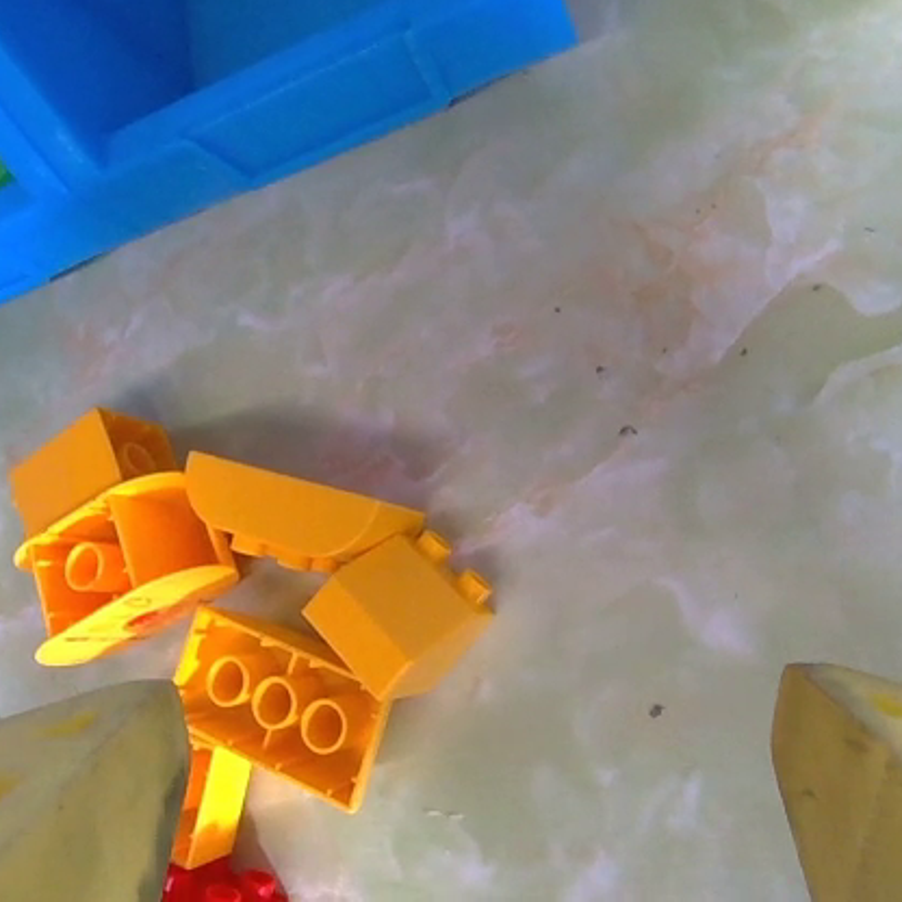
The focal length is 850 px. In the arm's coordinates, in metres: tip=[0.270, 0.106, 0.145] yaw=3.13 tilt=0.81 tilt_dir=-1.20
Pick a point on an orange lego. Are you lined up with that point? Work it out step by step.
Orange lego: pixel (397, 614)
Where the gripper would land if it went straight down: (676, 674)
Gap right in the picture: about -0.062 m
Gap up in the picture: about 0.016 m
Picture right, in the arm's axes = (cos(yaw), sin(yaw)) = (cos(3.13), sin(3.13)) = (-1.000, 0.012)
Picture up, in the arm's axes = (-sin(yaw), cos(yaw)) = (-0.012, -1.000)
Move = gap right * picture right + gap up * picture up = -0.062 * (-1.000, 0.012) + 0.016 * (-0.012, -1.000) = (0.062, -0.017) m
New position = tip + move = (0.270, 0.106) + (0.062, -0.017) = (0.332, 0.089) m
Distance to move = sqrt(0.062^2 + (-0.017)^2) = 0.064 m
Lined up (within 0.02 m)? 0.064 >= 0.02, so no
